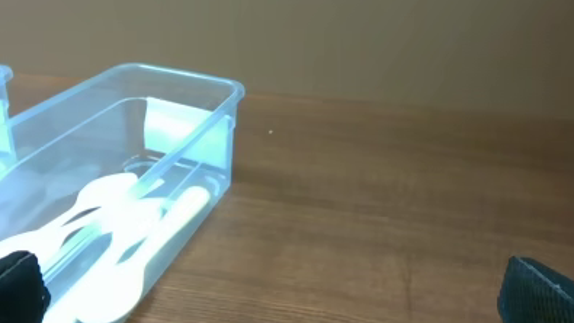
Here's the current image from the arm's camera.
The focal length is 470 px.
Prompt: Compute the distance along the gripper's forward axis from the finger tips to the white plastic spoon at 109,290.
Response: approx. 0.140 meters

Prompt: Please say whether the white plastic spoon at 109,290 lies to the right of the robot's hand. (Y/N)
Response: N

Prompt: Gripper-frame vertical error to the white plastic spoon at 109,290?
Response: down by 0.150 meters

